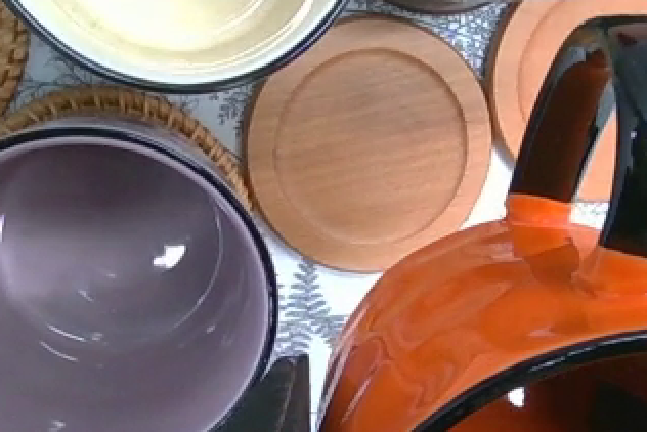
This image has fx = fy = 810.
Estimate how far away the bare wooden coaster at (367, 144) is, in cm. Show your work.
Physical size ≈ 8.8 cm
Opposite edges: (273, 226), (469, 68)
Size in pixels = √((469 - 273)² + (226 - 68)²) = 252 px
Distance = focal length × physical size / size in pixels = 810 × 8.8 / 252 = 28.3 cm
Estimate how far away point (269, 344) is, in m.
0.201
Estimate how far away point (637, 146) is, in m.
0.089
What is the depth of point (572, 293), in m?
0.101
